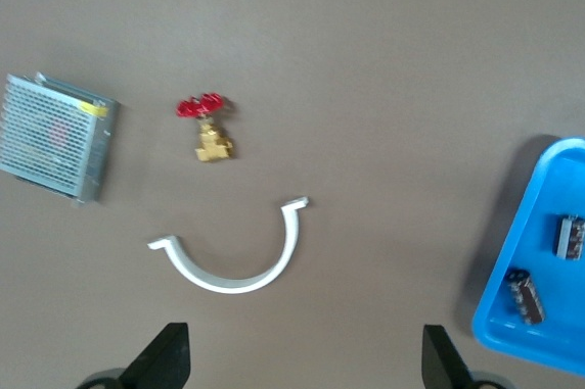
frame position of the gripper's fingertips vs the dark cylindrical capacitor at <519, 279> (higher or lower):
lower
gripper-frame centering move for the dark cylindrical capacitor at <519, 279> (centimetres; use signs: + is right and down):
(23.0, 6.1)
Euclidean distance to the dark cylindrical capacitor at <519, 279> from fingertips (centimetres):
37.7
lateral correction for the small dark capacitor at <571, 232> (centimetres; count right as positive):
27.8
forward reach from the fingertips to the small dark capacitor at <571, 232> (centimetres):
27.6
